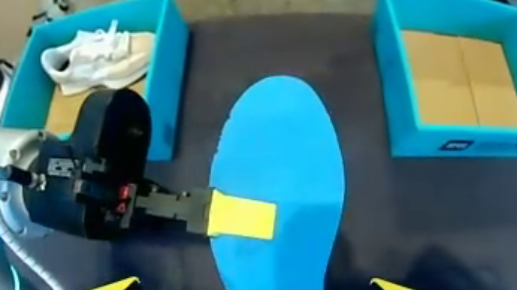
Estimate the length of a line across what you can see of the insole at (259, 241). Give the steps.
Actual size ≈ 7.6 cm
Endpoints: (211, 241), (333, 241)
Size in pixels = 333 - 211 = 122 px
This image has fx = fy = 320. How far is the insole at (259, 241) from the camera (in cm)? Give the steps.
Distance from the camera = focal length × actual size / size in pixels = 320 × 7.6 / 122 = 19.9 cm
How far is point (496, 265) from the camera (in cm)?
46.4
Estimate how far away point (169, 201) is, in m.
0.18
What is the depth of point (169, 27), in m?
0.53
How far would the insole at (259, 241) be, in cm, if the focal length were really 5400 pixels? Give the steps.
Distance from the camera = focal length × actual size / size in pixels = 5400 × 7.6 / 122 = 336.4 cm
